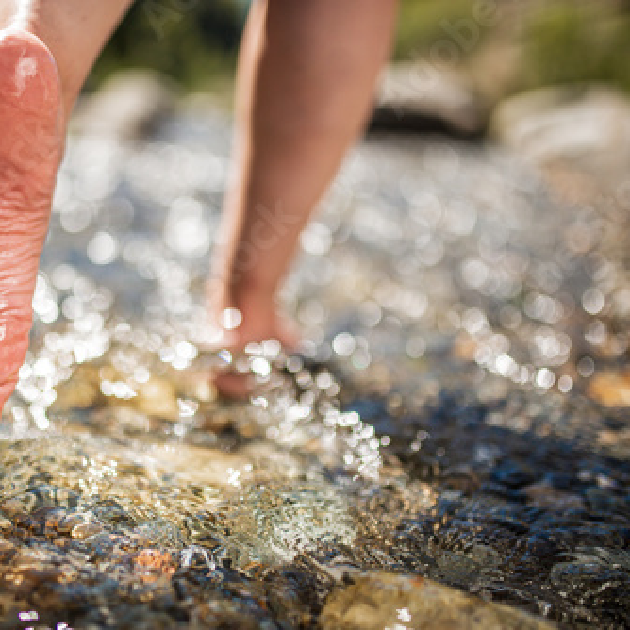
Judging by eye, the large boulder at x=429, y=100 is 2.9 m from the camera.
Judging by eye, the gray rock at x=578, y=127 is 2.6 m from the camera.
